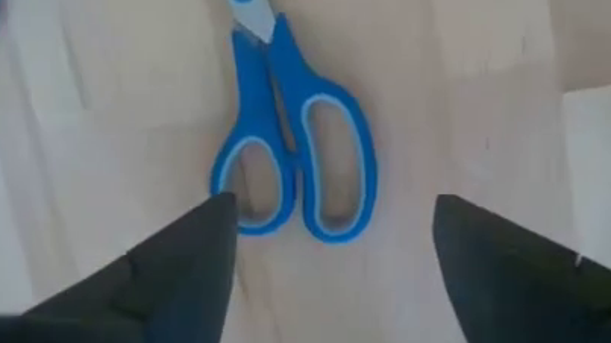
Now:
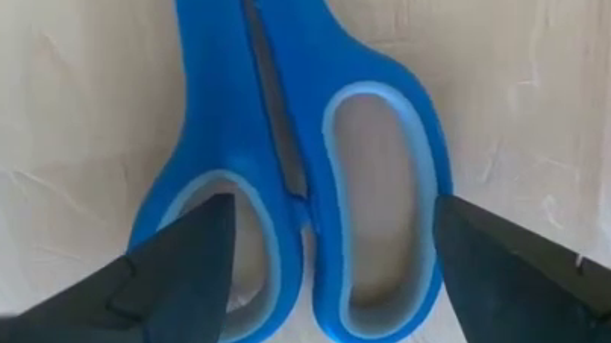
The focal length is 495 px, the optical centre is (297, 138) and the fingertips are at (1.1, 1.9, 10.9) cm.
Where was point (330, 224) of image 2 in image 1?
[308, 170]
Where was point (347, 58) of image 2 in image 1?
[311, 81]
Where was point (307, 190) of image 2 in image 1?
[296, 149]
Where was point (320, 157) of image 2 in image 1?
[302, 133]
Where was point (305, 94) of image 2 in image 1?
[293, 101]
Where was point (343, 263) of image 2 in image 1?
[315, 193]
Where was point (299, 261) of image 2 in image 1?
[293, 188]
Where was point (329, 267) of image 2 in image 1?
[309, 194]
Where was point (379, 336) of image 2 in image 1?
[340, 233]
